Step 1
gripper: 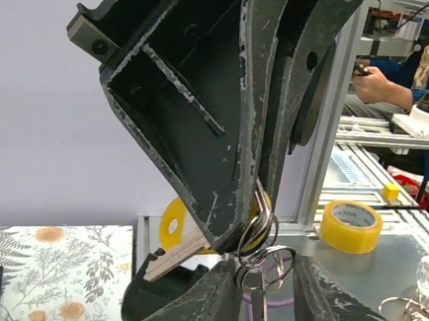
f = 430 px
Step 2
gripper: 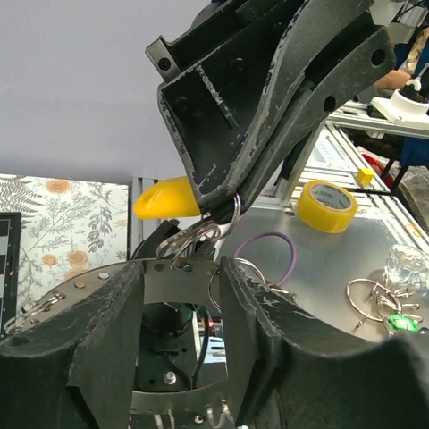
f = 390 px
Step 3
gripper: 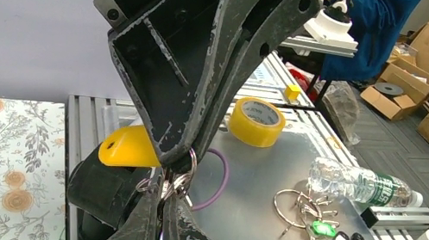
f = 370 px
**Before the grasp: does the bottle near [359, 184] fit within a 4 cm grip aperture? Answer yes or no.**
no

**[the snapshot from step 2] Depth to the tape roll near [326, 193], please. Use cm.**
74.1 cm

